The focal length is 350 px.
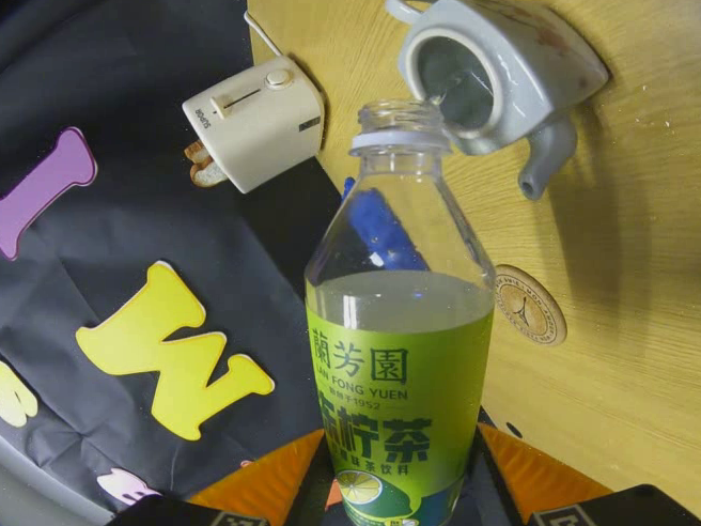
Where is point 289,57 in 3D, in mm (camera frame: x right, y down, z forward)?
(-93, -315, 378)

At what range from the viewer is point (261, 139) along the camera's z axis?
1.200 ft

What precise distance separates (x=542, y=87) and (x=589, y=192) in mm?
106

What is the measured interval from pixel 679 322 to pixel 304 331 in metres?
0.552

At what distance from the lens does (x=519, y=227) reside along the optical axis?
23.4 centimetres

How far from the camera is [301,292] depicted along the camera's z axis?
0.588 meters

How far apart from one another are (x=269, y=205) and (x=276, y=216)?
0.080 ft

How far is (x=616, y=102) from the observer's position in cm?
10.1

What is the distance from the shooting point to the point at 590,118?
0.121m

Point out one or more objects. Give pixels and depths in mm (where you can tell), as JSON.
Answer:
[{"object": "round coaster", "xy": [530, 306], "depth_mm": 285}, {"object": "lidless teapot", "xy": [508, 67], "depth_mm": 81}, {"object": "clear water bottle", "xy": [401, 371]}]

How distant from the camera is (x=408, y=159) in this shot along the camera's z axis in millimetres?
94

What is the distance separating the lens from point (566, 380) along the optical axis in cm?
29.4

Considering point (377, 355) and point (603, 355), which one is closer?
point (377, 355)

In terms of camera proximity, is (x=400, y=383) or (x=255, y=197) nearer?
(x=400, y=383)

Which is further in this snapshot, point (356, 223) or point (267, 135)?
point (267, 135)

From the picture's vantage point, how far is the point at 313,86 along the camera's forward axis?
14.31 inches

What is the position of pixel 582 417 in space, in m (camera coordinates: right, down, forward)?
(0.272, 0.205, 0.295)

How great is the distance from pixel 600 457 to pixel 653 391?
240mm
